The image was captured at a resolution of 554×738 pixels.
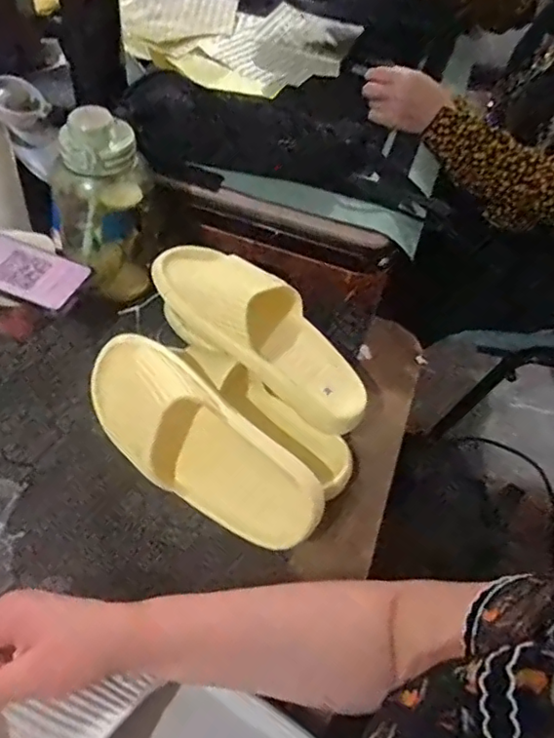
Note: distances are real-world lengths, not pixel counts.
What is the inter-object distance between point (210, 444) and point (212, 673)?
0.18 metres

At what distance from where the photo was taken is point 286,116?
70.1cm

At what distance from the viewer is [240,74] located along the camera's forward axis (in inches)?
34.94

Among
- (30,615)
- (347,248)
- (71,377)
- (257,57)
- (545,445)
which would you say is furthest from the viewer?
(545,445)

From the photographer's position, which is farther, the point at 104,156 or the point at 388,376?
the point at 388,376

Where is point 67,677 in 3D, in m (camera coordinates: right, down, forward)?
(-0.134, 0.197, 0.400)

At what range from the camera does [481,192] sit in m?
0.81

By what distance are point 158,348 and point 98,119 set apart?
22.7cm

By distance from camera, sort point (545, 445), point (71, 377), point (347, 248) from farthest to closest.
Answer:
point (545, 445) > point (347, 248) > point (71, 377)

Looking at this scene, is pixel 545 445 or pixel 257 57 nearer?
pixel 257 57

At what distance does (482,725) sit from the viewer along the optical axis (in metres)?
0.28

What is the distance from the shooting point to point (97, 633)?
41.4 cm

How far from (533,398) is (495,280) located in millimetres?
752

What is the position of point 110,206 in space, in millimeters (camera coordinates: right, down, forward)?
(-173, -170, 621)

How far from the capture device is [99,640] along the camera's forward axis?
1.354 ft

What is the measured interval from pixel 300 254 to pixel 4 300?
1.092ft

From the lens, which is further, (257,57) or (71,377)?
(257,57)

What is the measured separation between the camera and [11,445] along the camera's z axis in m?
0.59

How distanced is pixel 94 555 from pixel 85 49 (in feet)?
1.81

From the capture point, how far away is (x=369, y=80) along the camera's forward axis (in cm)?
78.6

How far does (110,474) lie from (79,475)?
1.15 inches

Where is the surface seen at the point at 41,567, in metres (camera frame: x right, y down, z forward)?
(-0.201, 0.169, 0.526)

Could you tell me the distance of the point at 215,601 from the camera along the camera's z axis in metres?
0.45
